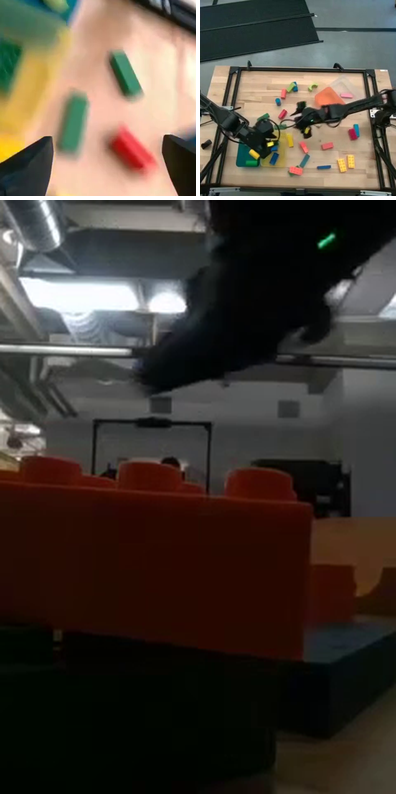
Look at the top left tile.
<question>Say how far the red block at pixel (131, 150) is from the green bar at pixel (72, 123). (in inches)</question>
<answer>Somewhere around 3.0 inches.</answer>
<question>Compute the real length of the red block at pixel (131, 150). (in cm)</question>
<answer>Roughly 5.3 centimeters.</answer>
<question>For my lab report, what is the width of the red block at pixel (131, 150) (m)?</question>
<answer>0.028 meters wide.</answer>
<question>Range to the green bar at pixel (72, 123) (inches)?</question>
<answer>It's about 9.8 inches away.</answer>
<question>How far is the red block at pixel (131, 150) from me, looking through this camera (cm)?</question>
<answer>The red block at pixel (131, 150) sits about 24.8 centimeters away.</answer>
